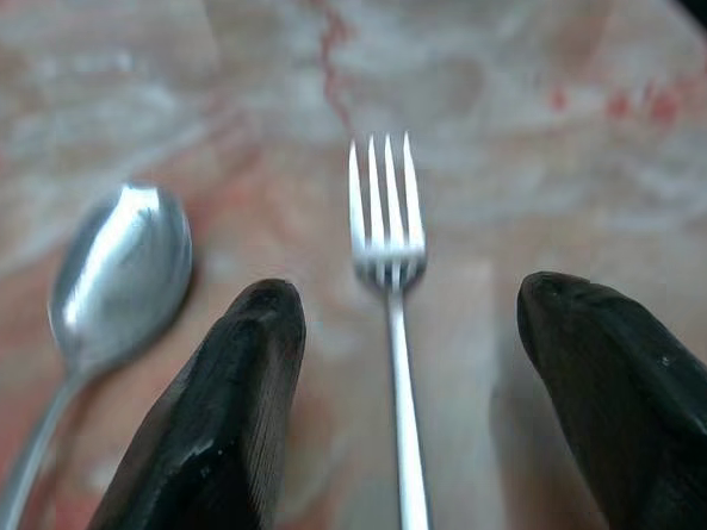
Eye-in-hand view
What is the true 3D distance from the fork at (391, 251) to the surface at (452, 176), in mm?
around 47 mm
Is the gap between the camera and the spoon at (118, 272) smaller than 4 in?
no
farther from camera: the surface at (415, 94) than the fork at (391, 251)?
yes
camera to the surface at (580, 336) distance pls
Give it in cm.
around 7.7 cm
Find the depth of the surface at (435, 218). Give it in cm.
around 16.2 cm
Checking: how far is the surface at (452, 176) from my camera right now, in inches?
around 7.0 in
